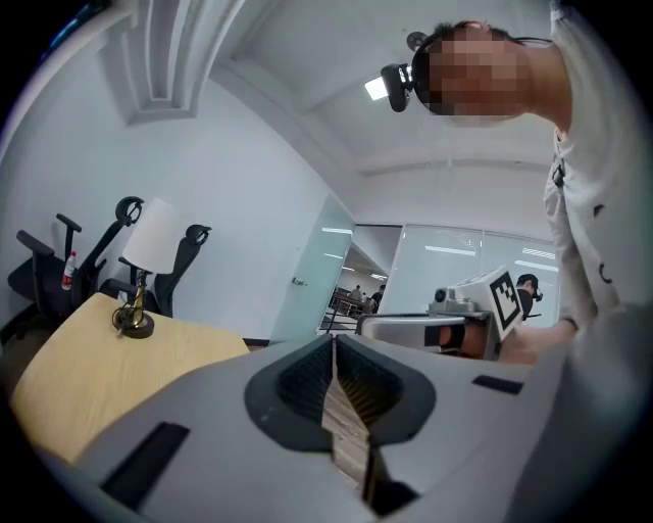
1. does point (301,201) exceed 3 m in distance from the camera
nope
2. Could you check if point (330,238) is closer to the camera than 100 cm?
nope
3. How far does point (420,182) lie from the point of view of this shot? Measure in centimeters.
Looks like 214.6 cm.
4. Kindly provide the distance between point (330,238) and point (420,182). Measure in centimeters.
176.7 cm or so.
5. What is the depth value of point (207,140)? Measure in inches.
I'd say 39.2 in.
